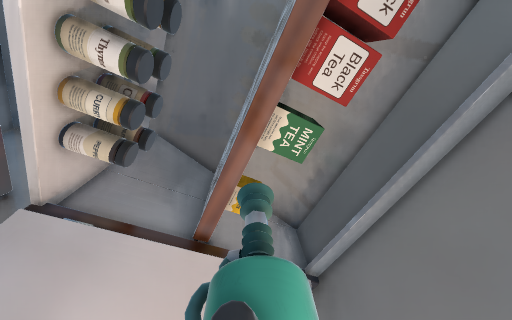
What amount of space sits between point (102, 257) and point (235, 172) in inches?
8.63

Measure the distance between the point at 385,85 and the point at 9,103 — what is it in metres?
0.981

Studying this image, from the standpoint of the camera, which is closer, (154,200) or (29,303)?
(29,303)

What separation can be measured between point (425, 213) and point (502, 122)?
0.452 ft

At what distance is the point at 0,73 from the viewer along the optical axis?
47.9 centimetres

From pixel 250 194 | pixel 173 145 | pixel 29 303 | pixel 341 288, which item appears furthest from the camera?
pixel 173 145

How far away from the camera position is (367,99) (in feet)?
1.235

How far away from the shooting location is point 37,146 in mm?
235

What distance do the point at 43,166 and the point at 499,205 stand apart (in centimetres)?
56.7

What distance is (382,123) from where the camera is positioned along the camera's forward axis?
1.206 feet

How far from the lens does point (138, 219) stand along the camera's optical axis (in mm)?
345

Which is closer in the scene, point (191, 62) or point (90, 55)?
point (90, 55)

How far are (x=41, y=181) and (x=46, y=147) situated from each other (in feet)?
0.178

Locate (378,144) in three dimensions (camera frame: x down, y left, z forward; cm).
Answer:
(-3.1, -24.3, 36.0)

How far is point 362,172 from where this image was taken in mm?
373

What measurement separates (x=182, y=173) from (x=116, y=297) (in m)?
0.308

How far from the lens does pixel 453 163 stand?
24.5cm

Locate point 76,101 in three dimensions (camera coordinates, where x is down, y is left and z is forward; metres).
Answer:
(-0.076, 0.234, 0.236)

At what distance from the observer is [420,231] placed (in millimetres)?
253

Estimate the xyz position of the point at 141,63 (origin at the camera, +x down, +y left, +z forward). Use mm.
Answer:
(-120, 142, 225)

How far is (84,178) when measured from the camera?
0.352 meters

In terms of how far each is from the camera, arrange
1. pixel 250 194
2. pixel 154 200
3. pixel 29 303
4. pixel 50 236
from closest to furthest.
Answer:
pixel 250 194
pixel 29 303
pixel 50 236
pixel 154 200

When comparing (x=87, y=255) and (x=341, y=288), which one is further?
(x=341, y=288)
